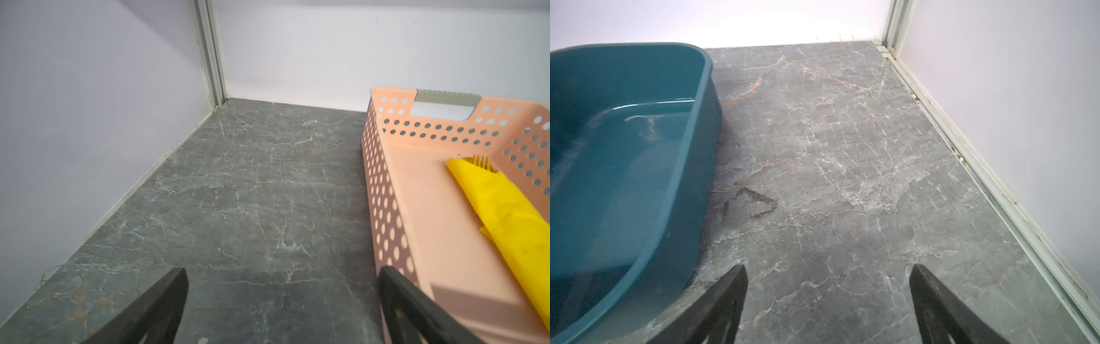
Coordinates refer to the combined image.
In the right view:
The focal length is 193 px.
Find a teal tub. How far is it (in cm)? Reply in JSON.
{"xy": [704, 89], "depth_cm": 16.6}
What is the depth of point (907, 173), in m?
0.210
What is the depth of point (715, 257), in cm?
15.3
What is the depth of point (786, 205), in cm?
18.1
